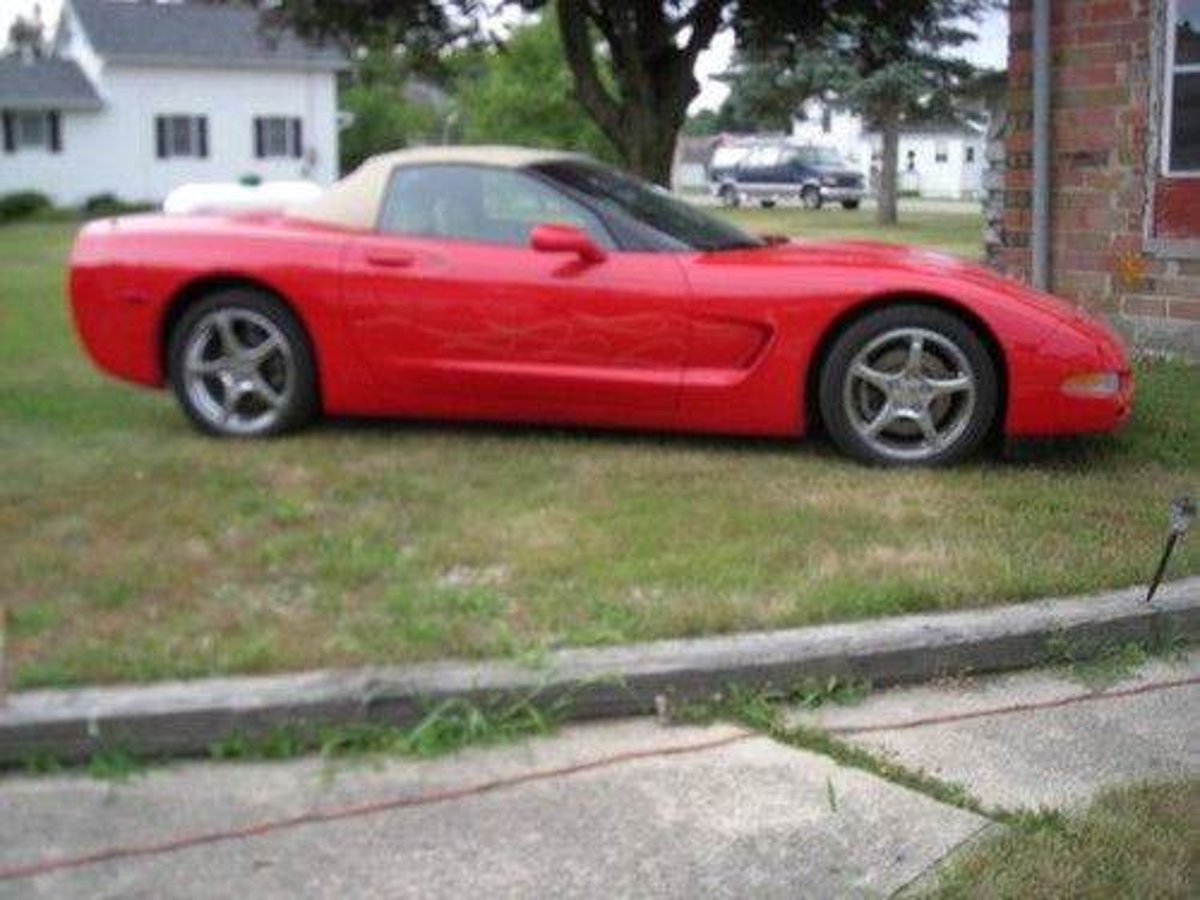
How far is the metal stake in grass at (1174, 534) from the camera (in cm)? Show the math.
Opposite edges: (1186, 494), (1150, 601)
Actual span ~ 31.2 cm
Span in pixels = sqrt((1186 - 1150)**2 + (601 - 494)**2) = 113 px
Focal length ~ 1550 px
Depth = focal length * actual span / span in pixels = 1550 * 31.2 / 113 = 428.0 cm
